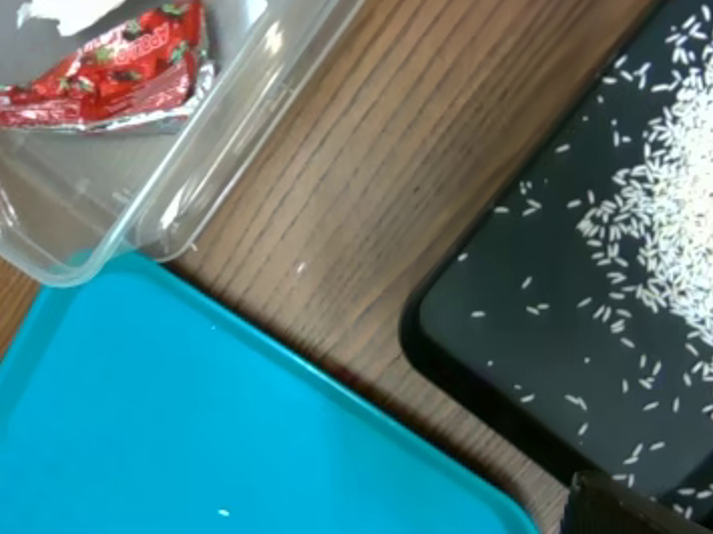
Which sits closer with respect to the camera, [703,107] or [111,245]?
[111,245]

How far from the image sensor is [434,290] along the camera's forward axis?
0.34m

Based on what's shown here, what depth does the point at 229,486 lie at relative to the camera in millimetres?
353

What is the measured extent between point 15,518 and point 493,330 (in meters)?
0.30

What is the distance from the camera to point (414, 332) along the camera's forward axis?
33.9 centimetres

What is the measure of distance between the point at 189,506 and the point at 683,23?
1.119ft

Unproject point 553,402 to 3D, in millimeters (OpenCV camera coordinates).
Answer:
(94, 66, 337)

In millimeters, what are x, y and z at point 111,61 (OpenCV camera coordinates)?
(-123, -104, 312)

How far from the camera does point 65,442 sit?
358mm

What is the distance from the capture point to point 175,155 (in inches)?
10.72

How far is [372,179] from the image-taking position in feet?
1.09

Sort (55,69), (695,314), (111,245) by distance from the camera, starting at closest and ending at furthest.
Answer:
(111,245), (55,69), (695,314)

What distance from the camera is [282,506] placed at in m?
0.35

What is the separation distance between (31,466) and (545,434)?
28.7 centimetres

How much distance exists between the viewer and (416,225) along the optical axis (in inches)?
13.15

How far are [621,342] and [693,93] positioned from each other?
116 mm

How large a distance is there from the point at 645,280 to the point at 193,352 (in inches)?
8.85

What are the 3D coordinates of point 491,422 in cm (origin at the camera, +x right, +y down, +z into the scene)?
(6.5, 7.8, 34.1)

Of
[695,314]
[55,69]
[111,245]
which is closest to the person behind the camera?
[111,245]

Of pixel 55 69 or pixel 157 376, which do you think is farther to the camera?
pixel 157 376

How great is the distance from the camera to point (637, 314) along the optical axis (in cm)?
32.9

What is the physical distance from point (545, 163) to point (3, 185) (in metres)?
0.28

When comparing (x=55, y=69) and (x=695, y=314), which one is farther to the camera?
(x=695, y=314)
